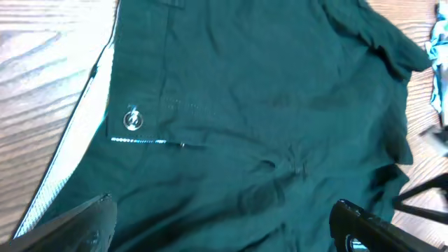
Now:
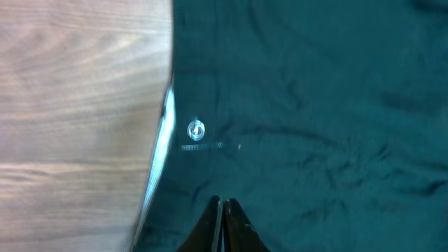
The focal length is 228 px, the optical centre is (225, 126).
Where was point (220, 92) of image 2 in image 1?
[169, 82]
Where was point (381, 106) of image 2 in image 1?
[316, 71]
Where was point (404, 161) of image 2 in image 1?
[344, 115]
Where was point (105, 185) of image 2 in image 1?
hidden
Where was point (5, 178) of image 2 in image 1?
out of view
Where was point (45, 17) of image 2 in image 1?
out of view
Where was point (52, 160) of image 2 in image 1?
out of view
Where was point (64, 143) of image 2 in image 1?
out of view
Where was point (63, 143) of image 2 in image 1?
out of view
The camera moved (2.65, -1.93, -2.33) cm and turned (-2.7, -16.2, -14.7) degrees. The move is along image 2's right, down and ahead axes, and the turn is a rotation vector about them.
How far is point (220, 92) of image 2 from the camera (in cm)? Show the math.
In image 1: (169, 82)
Lens distortion: small
Without the rotation = (169, 82) rotated by (2.7, 16.2, 14.7) degrees = (248, 67)
Shift in x = 248 - 220 = 28 px
Pixels from centre = 248 - 225 = 23 px
Depth = (focal length * move right - pixels from centre * move ahead) / shift = (228 * 2.65 - 23 * (-2.33)) / 28 = (604.2 - (-53.59)) / 28 = 657.79 / 28 = 23.5 cm
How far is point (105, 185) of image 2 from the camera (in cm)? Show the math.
In image 1: hidden, so can't triangulate
Depth by eye: about 22.8 cm
